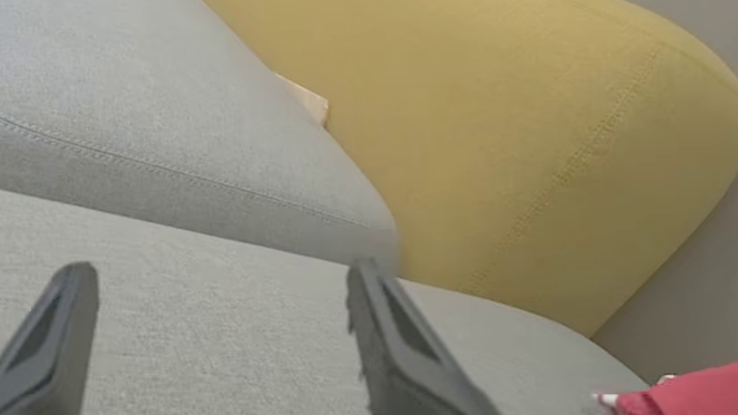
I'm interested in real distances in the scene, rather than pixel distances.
[request] Distance, pixel <641, 365> to pixel <307, 171>?
[reply] Around 0.551 m
[request] For this image, determine the depth of pixel <307, 171>.
[reply] Around 0.706 m
[request] I need to know if pixel <641, 365> is closer than 2 m to the camera.
[reply] Yes
